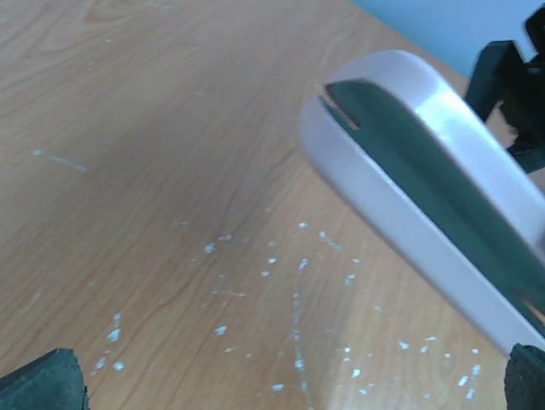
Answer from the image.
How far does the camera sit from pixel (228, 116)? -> 37.9 cm
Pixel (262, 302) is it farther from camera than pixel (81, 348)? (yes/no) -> yes
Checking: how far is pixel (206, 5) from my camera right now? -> 47.2 cm
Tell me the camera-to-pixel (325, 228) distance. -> 34.4 cm
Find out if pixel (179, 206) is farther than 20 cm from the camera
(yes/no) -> yes
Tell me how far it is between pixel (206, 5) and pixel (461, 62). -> 40.5 cm
